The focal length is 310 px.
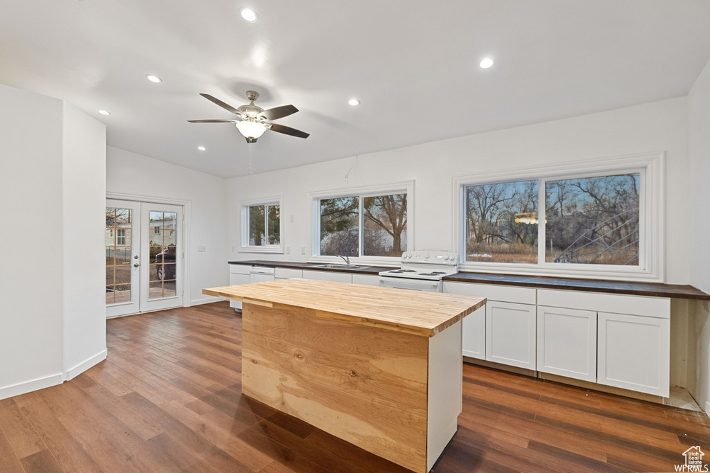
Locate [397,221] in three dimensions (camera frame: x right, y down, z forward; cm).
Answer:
(60, -21, 439)

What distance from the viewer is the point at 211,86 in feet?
9.71

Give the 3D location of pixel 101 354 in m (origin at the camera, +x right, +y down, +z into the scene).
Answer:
(-2.68, 1.25, 3.31)

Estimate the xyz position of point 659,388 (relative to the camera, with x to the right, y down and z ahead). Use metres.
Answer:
(2.27, 1.13, 2.33)

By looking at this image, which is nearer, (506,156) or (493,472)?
(493,472)

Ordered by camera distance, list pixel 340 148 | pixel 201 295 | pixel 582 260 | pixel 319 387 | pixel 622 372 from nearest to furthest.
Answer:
pixel 319 387 → pixel 622 372 → pixel 582 260 → pixel 340 148 → pixel 201 295

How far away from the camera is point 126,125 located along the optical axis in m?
3.97

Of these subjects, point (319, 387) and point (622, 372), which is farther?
point (622, 372)

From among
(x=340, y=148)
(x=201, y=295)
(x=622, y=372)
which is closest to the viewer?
(x=622, y=372)

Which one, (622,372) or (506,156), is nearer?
(622,372)

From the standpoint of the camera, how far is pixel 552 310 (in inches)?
107

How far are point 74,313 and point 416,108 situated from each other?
387cm

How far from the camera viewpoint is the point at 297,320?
2.19 meters

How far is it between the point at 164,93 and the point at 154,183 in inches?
104

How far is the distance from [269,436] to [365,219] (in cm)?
323

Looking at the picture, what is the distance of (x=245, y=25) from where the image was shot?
84.4 inches

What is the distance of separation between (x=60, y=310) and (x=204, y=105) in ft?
7.89

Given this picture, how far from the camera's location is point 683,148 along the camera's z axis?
261 cm

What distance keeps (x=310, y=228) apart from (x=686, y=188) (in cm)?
430

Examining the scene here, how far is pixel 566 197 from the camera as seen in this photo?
3.22m

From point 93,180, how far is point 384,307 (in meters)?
3.48

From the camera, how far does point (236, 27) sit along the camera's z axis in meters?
2.17

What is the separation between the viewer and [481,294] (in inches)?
120
